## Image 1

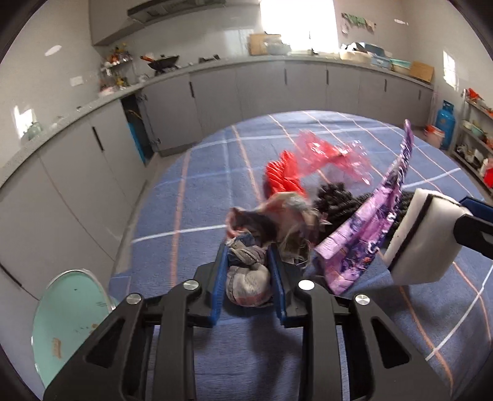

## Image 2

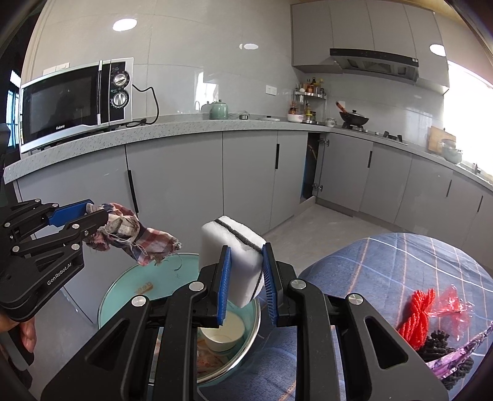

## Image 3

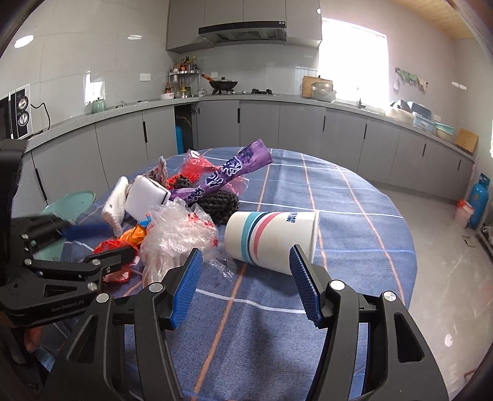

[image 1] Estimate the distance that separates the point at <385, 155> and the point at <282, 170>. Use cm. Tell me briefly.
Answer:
Roughly 21.4 cm.
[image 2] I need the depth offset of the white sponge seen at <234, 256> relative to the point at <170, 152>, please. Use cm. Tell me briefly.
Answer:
Just about -47.9 cm.
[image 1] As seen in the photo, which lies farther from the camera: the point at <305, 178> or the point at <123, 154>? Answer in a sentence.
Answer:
The point at <123, 154> is further.
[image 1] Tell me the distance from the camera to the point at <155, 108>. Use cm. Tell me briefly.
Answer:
138.9 cm.
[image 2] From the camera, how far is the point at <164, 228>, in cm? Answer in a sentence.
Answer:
The point at <164, 228> sits about 68.2 cm away.
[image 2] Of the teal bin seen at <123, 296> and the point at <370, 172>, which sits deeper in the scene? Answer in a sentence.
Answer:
The farther one is the point at <370, 172>.
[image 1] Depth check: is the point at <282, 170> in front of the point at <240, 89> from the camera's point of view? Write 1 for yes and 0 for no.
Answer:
1
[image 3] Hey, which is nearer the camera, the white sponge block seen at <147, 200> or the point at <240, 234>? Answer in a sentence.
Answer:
The point at <240, 234> is nearer.
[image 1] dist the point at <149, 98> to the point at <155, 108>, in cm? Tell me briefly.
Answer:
Just about 10.1 cm.
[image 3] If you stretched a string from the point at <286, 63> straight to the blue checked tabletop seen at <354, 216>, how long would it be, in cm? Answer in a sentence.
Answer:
The distance is about 226.8 cm.
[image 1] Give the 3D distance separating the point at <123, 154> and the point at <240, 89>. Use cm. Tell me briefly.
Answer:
About 108.1 cm.
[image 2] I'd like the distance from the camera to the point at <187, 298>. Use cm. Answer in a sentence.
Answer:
It's roughly 6.9 cm from the lens.
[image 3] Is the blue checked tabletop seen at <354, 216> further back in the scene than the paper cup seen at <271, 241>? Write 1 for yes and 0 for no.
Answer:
1
